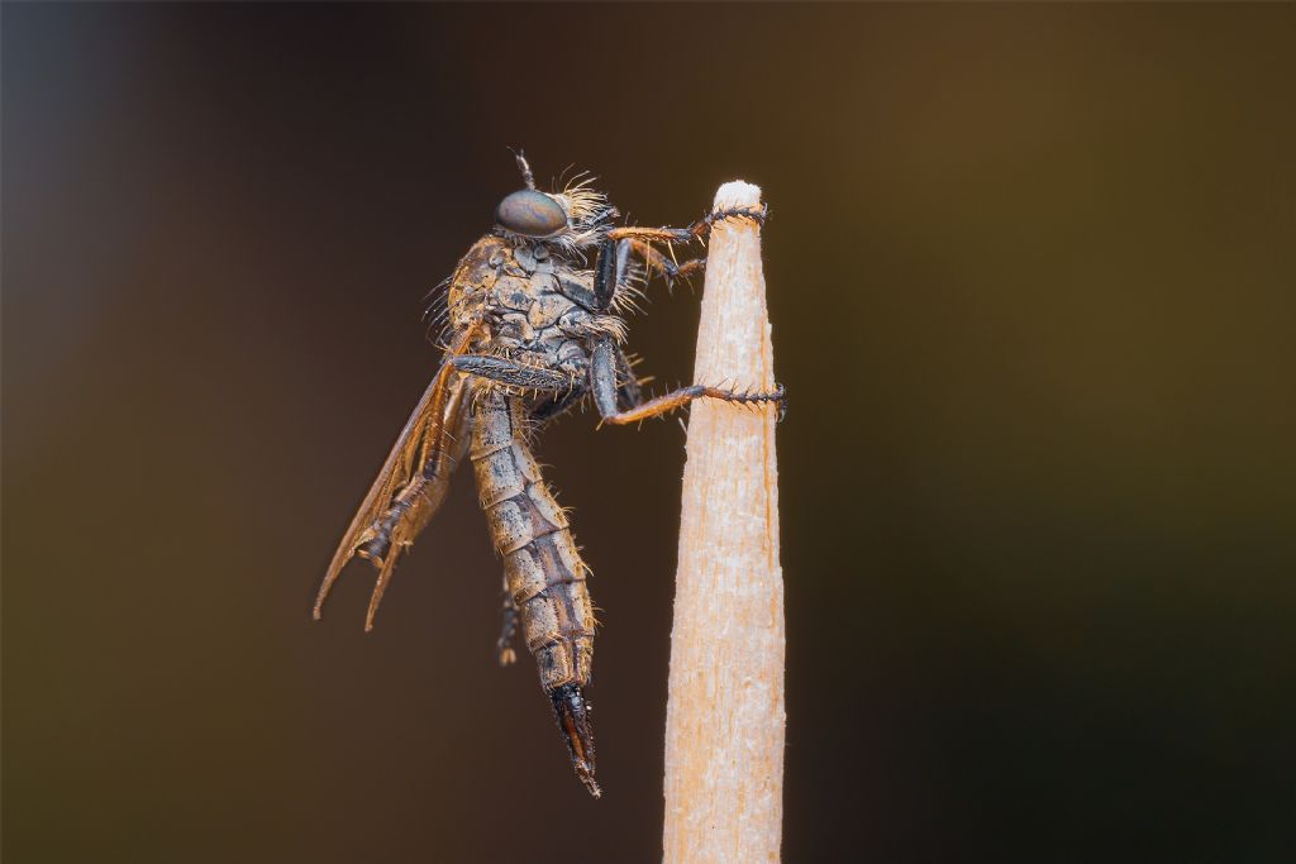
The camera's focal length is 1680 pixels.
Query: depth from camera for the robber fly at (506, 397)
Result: About 1.8 inches.
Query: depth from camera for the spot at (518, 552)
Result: About 1.7 inches.
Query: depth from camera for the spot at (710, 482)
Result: About 1.2 inches.
